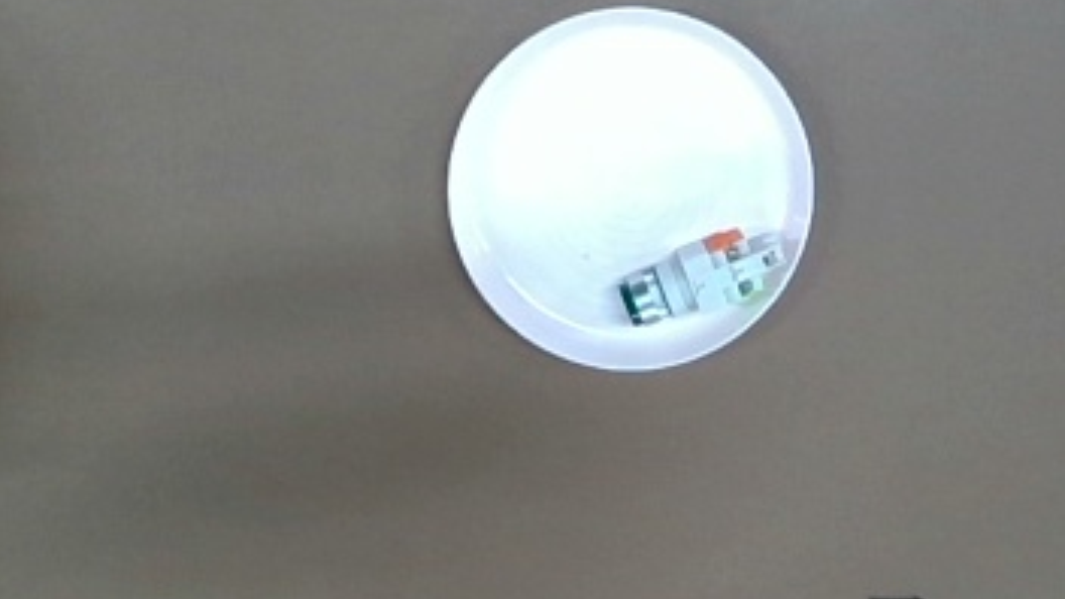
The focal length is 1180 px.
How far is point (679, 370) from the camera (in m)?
0.619
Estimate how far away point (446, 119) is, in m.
0.603
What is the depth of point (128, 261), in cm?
61.2
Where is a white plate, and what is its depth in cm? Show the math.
Pixel: (630, 134)
Edges: (449, 190), (812, 190)
Size in the image = 812 - 449 = 363 px
True size: about 18.4 cm
Distance = focal length * true size / size in the image = 1180 * 18.4 / 363 = 59.8 cm
